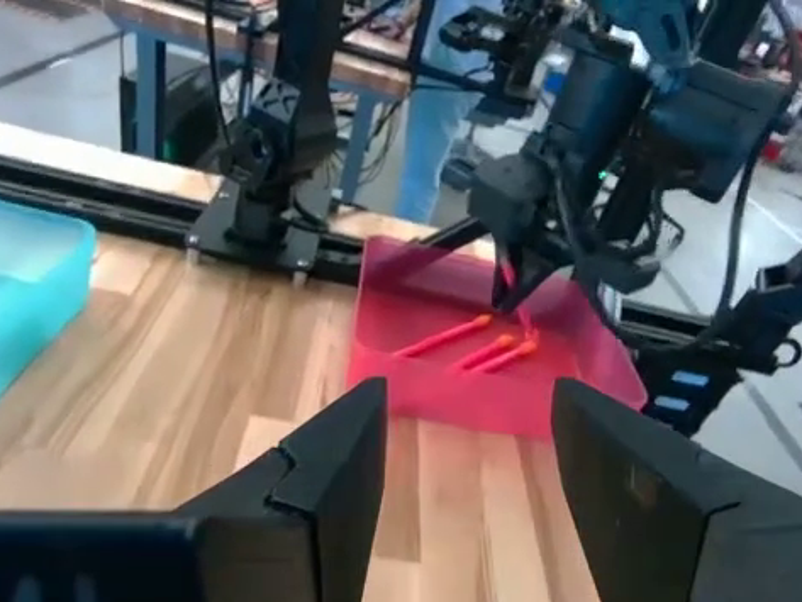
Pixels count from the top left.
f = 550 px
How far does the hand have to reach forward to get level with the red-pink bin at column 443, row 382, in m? Roughly 0.298 metres.
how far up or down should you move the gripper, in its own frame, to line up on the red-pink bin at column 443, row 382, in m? Down: 0.149 metres.
